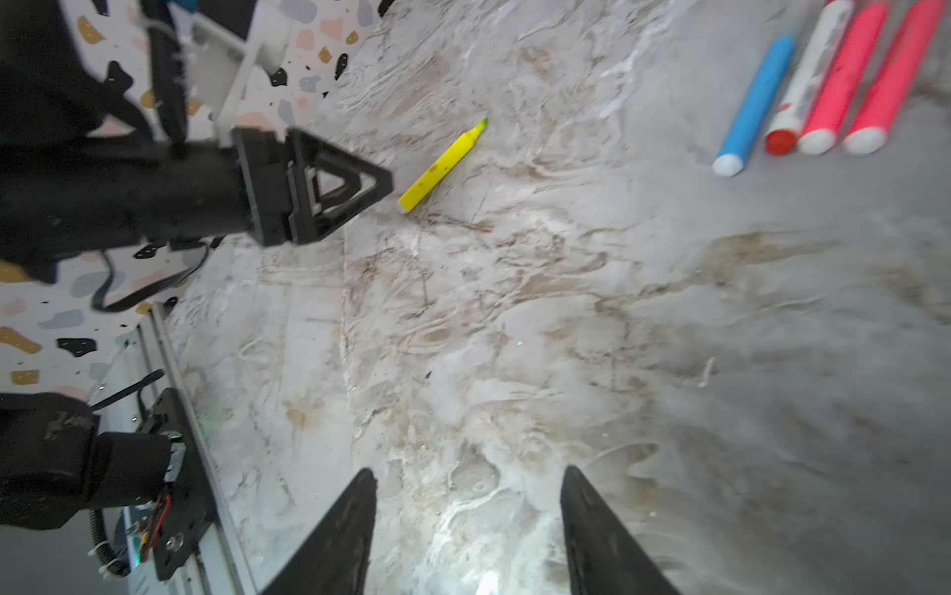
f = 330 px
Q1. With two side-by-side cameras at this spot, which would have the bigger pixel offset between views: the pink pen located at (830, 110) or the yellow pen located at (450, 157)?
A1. The pink pen

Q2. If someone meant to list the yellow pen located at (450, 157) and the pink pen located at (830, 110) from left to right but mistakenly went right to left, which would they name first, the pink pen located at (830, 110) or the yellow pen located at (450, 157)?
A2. The pink pen

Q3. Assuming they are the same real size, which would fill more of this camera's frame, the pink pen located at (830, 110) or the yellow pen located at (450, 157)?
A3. The pink pen

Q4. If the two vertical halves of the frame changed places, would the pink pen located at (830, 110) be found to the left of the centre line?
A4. Yes

